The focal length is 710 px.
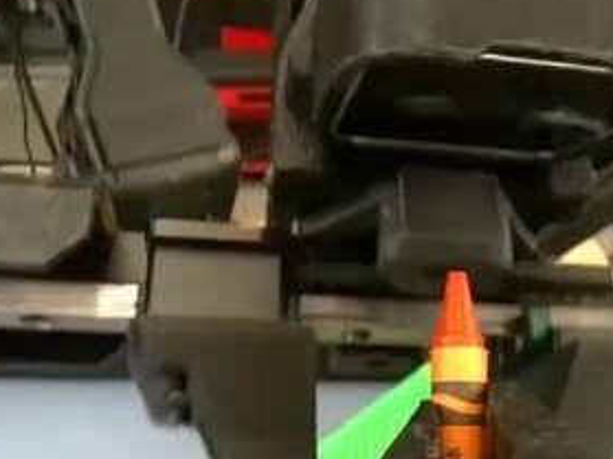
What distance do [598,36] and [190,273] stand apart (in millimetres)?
76

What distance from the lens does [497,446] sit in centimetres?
8.1

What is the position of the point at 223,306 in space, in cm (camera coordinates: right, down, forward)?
(-1.4, 1.4, 12.6)

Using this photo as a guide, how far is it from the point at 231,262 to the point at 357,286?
0.085 ft

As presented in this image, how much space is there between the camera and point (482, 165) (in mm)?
128

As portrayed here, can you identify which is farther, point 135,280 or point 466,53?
point 135,280

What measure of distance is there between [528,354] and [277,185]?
0.192ft

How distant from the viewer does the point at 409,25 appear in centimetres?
9.1

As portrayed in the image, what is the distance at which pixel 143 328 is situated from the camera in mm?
117

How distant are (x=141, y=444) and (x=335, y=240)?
27.5 cm

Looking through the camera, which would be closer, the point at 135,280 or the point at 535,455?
the point at 535,455

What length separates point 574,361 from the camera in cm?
12.3

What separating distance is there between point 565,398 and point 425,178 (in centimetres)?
4.7

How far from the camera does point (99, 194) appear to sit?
4.96 inches

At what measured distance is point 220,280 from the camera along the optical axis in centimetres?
12.8

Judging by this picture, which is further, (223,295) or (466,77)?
(223,295)

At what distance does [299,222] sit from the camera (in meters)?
0.136

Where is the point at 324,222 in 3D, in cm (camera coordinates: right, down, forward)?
(0.4, -0.1, 13.3)

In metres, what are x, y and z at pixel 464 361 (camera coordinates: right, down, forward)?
(0.023, 0.019, 0.101)

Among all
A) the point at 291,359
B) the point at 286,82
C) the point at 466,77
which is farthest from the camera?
the point at 286,82

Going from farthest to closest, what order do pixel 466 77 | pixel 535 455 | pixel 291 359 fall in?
1. pixel 291 359
2. pixel 466 77
3. pixel 535 455

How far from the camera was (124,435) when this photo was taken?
0.375 metres
